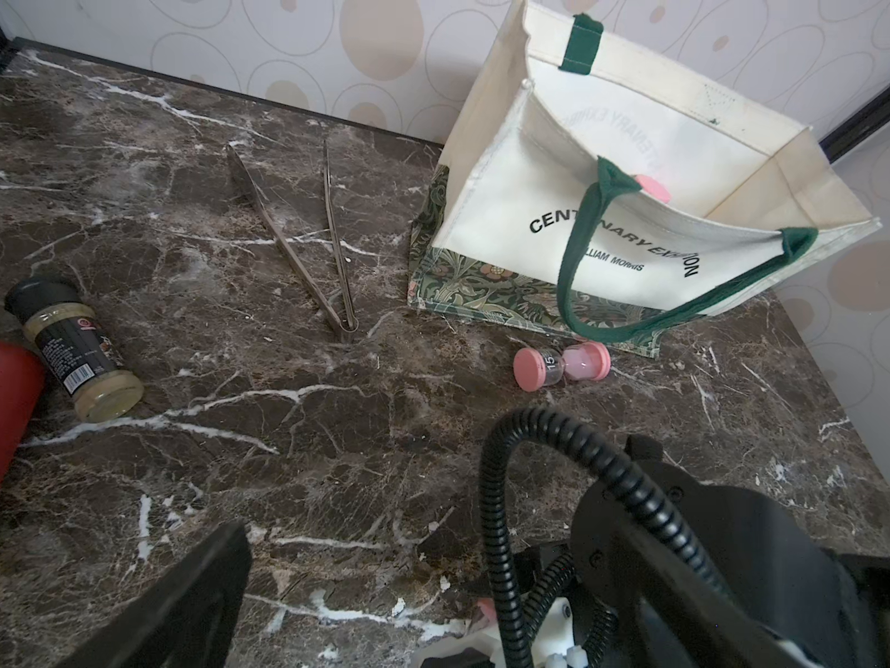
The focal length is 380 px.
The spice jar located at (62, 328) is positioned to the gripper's left.
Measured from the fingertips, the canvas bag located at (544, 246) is 29.6 cm away.
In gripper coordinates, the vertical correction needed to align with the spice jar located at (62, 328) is 2.9 cm down.
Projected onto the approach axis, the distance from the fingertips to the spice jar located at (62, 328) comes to 17.5 cm.
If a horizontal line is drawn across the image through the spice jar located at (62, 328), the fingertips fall below it.
